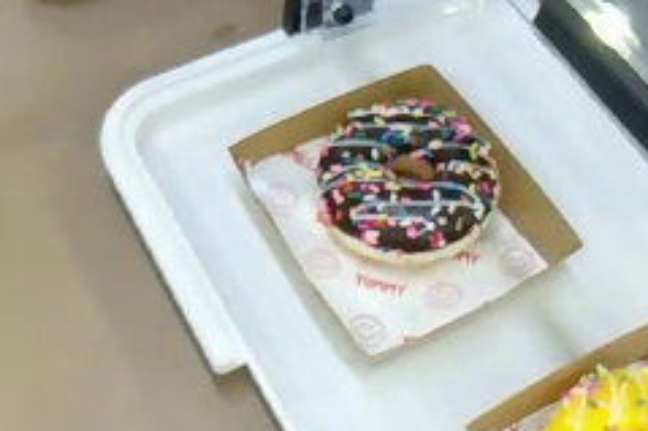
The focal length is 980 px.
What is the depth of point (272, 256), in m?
0.498
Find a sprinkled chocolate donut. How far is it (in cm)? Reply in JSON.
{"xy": [410, 191], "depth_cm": 48.6}
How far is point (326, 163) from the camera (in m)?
0.499
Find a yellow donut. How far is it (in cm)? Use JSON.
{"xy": [633, 413], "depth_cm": 42.7}
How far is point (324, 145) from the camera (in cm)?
52.5
